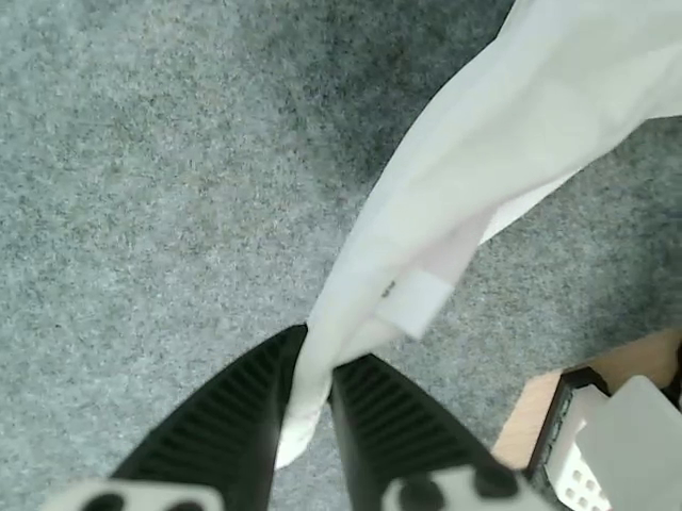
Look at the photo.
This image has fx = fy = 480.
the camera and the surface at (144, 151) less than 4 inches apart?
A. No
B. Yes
A
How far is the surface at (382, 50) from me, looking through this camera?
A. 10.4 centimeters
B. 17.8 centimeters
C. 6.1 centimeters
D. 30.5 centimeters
B
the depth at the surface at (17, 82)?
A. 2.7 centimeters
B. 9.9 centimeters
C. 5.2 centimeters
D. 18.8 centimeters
D
